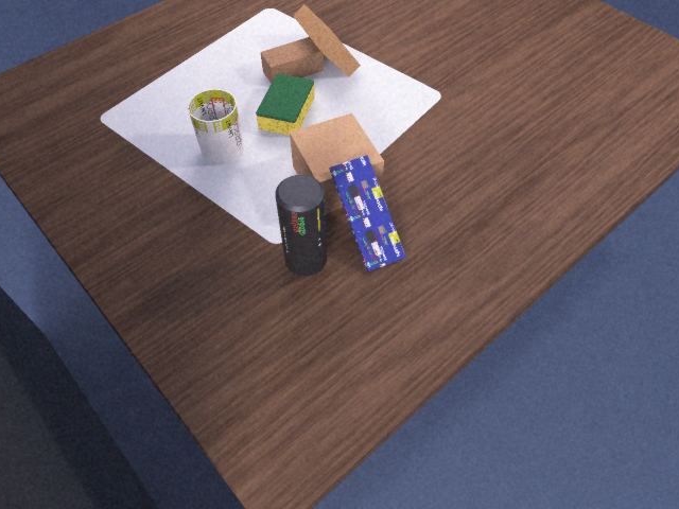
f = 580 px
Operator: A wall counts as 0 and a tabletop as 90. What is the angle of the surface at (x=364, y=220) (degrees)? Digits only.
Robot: 59
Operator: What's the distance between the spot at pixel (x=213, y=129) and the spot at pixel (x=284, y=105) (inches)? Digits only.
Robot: 5.1
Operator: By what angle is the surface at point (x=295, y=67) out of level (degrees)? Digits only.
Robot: 90
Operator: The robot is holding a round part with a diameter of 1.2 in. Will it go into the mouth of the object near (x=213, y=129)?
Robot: yes
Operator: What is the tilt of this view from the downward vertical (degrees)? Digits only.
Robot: 35
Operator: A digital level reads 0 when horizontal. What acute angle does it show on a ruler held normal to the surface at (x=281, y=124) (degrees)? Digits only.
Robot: 1
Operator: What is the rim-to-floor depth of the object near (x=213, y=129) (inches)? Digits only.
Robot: 3.0
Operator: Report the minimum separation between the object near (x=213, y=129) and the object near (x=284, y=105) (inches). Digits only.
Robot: 1.3
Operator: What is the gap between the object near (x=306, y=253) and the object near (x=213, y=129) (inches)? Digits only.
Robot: 6.9
